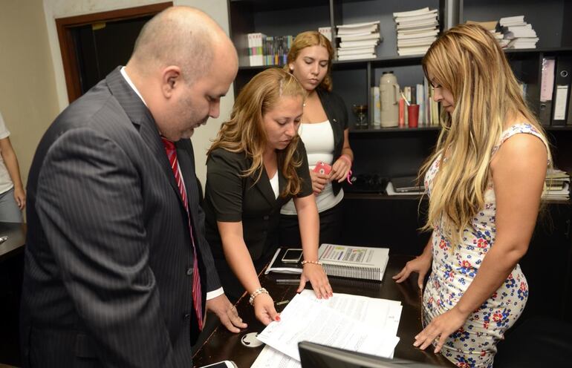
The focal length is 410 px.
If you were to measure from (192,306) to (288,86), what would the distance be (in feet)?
2.75

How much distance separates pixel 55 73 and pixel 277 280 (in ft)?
11.0

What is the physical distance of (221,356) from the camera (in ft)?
3.41

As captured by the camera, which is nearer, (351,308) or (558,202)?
(351,308)

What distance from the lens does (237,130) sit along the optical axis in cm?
154

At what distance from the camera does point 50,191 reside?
2.32 ft

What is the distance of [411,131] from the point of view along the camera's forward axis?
2908 mm

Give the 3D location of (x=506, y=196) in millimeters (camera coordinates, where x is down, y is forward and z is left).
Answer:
(32, 1061, -569)

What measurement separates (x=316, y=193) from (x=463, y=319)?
3.83ft

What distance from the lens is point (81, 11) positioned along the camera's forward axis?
353 centimetres

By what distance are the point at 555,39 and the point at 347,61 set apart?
4.34ft

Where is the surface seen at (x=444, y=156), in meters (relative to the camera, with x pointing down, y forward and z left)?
(-0.09, 1.29, -0.50)

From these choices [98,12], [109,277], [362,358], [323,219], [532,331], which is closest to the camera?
[362,358]

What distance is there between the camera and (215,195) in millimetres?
1492

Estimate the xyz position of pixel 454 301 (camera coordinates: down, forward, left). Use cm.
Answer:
(35, 123, -50)

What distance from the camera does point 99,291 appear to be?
2.35 feet

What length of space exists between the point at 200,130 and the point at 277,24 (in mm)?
1068

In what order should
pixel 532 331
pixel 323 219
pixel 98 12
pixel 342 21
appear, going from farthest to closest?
pixel 98 12 → pixel 342 21 → pixel 323 219 → pixel 532 331

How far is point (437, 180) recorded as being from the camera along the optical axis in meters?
1.25

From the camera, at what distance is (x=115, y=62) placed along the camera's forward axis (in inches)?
144

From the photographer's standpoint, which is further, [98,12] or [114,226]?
[98,12]

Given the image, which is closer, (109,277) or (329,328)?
(109,277)

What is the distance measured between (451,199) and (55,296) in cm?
103
